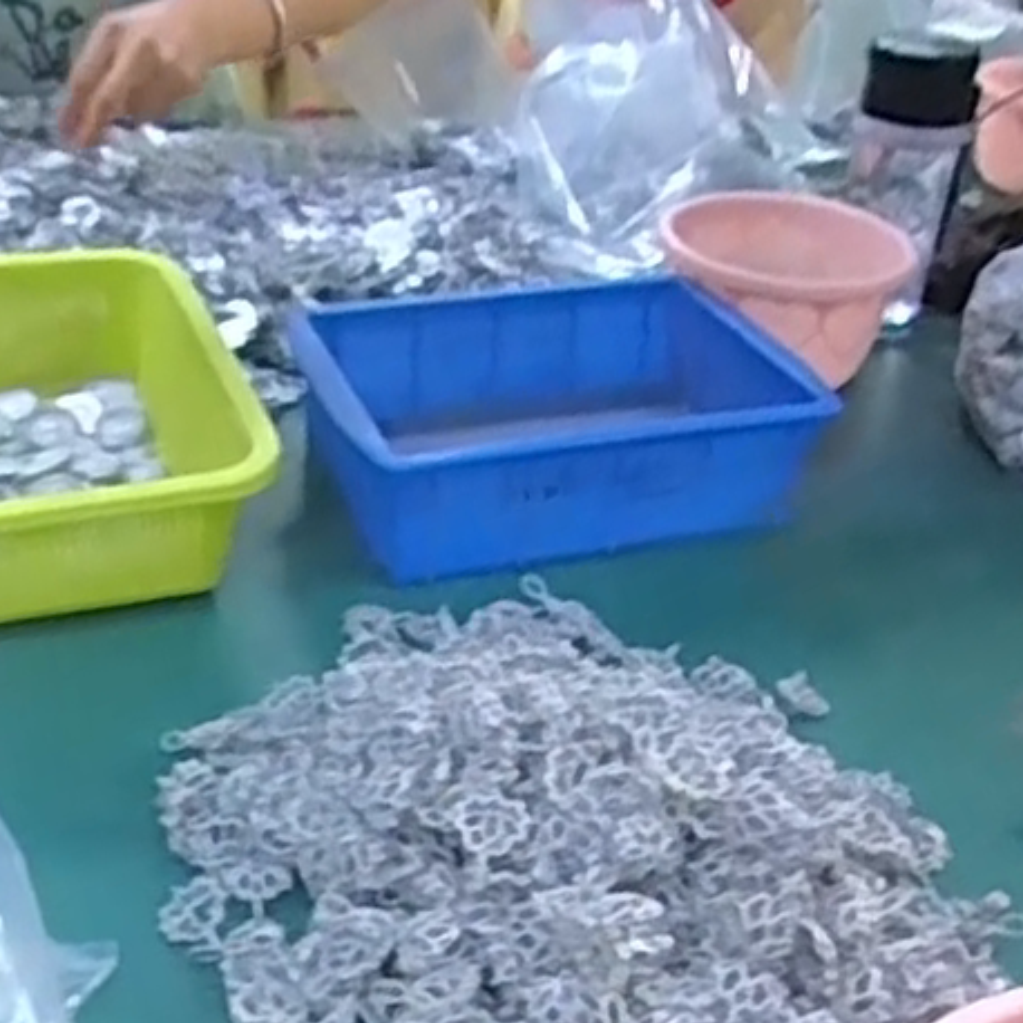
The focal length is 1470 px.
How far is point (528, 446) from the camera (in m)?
0.74
